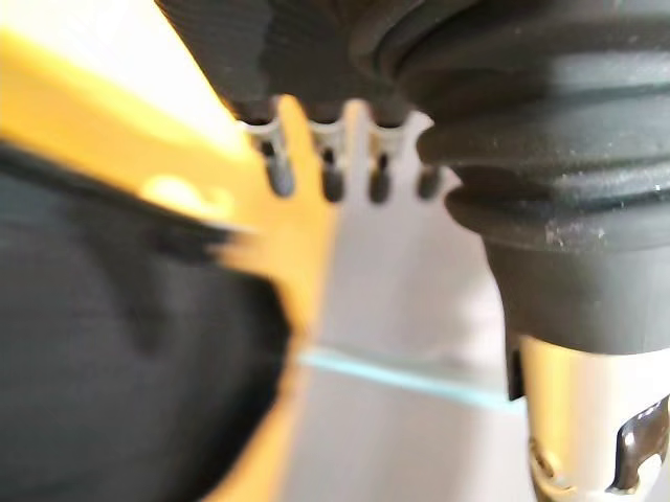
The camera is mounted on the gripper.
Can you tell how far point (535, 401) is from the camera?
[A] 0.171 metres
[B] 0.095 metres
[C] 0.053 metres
B
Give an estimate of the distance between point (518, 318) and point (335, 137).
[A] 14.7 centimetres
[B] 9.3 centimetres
B
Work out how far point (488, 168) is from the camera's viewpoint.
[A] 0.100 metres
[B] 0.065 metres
B
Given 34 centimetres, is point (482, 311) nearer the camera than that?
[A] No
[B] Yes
A
